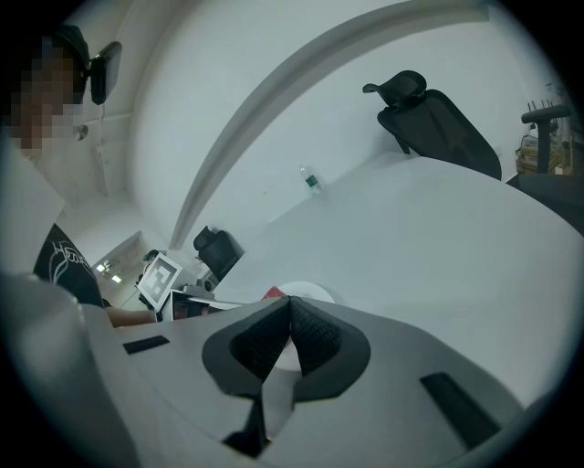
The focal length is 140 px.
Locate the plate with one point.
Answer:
[316, 295]

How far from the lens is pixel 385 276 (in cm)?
15.1

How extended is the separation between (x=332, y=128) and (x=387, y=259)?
851 millimetres

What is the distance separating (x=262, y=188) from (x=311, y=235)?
2.575 feet

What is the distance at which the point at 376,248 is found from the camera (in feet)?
0.653

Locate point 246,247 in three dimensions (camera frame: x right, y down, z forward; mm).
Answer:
(-510, 162, 1508)

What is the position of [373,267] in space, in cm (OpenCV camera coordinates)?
(11.5, 4.8, 17.5)

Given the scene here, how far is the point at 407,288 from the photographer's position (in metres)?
0.119

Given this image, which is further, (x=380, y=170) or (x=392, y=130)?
(x=380, y=170)

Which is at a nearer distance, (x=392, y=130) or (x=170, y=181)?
(x=392, y=130)

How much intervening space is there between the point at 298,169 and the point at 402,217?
810 millimetres

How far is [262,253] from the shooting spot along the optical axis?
60.1cm

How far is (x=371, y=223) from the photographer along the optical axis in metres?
0.256

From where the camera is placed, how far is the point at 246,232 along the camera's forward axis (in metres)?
1.372

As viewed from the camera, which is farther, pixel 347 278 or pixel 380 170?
pixel 380 170

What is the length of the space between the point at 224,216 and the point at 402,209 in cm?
143.6

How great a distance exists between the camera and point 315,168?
0.858m

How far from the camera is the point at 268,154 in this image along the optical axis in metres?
0.883
